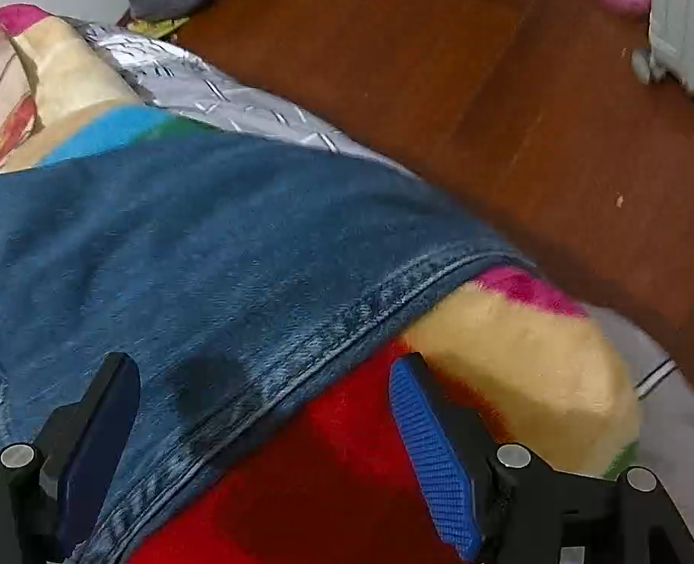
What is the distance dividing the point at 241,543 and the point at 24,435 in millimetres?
91

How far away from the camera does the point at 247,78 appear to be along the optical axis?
98.1 cm

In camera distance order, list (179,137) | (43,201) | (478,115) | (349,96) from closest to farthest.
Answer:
1. (43,201)
2. (179,137)
3. (478,115)
4. (349,96)

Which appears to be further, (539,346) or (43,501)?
(539,346)

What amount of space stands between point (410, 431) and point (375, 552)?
0.116 ft

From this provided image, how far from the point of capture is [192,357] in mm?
133

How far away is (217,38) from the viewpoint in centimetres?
106.9

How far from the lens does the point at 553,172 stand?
64.7cm

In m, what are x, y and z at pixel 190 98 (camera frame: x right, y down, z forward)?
(-0.167, -0.202, 0.465)

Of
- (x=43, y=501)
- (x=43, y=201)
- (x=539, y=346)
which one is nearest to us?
(x=43, y=501)

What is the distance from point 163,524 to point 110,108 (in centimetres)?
28.0

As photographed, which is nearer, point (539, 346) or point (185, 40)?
point (539, 346)

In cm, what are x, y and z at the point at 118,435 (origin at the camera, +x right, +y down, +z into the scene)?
(-4.9, 3.5, 9.1)

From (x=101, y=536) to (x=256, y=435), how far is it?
2.25 inches

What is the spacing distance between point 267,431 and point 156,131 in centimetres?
20.2

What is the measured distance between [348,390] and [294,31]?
1.024 metres

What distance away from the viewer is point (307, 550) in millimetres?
107

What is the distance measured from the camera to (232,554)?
0.107 m

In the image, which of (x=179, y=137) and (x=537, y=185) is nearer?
(x=179, y=137)

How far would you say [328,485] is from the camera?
0.373 ft

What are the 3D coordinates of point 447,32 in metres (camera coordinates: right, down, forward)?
(0.206, -0.458, 0.780)

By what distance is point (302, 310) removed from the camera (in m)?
0.140

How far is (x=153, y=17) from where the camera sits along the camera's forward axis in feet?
3.768
